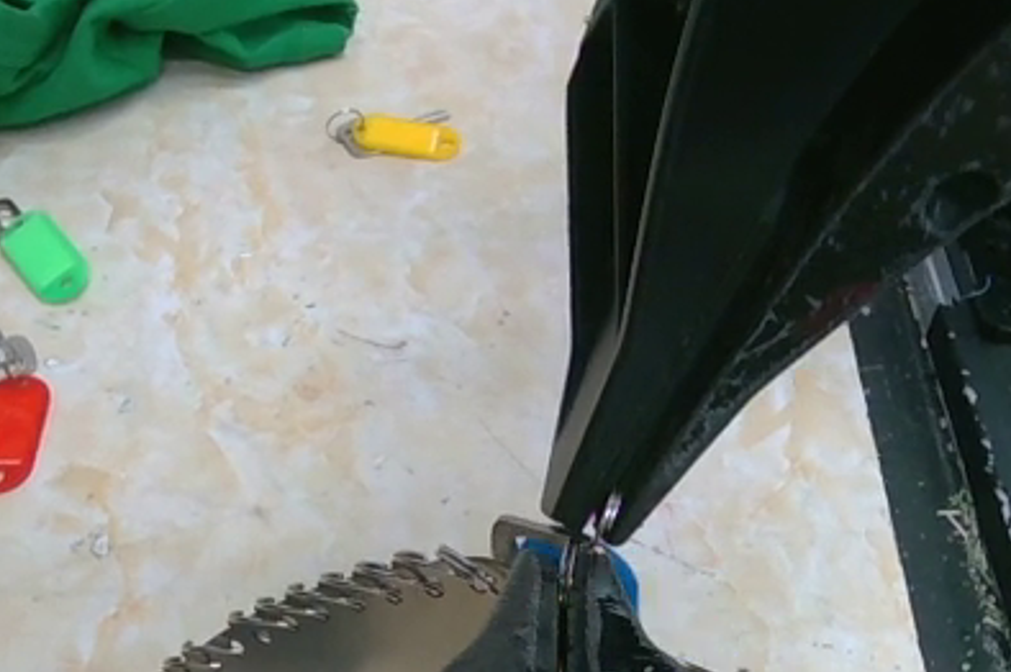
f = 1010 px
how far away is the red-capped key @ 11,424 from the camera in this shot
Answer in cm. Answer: 34.0 centimeters
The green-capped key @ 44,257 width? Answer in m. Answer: 0.023 meters
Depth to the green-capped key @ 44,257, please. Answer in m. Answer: 0.382 meters
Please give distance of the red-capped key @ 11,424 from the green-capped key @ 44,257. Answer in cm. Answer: 7.8 centimeters
